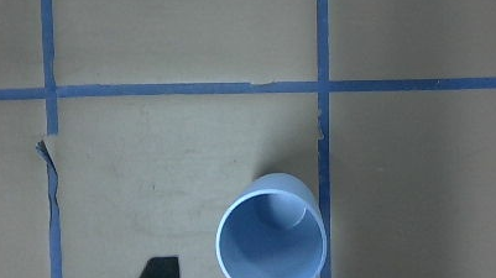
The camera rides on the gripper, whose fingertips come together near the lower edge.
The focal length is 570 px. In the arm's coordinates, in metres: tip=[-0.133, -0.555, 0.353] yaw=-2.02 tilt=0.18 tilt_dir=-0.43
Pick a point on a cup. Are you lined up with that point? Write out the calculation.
Cup: pixel (273, 244)
Where the gripper would land: (326, 157)
Offset right in the image ≈ -0.047 m
Offset up in the image ≈ -0.071 m
Image right, in the arm's axes = (cos(yaw), sin(yaw)) = (cos(-2.02), sin(-2.02)) = (-0.434, -0.901)
Image up, in the arm's axes = (-sin(yaw), cos(yaw)) = (0.901, -0.434)
Move = offset right × image right + offset up × image up = -0.047 × (-0.434, -0.901) + (-0.071) × (0.901, -0.434) = (-0.044, 0.073) m
Goal = tip + move = (-0.133, -0.555) + (-0.044, 0.073) = (-0.177, -0.482) m
Length of the move = √((-0.044)² + 0.073²) = 0.085 m
Lined up (within 0.02 m)? 0.085 ≥ 0.02, so no
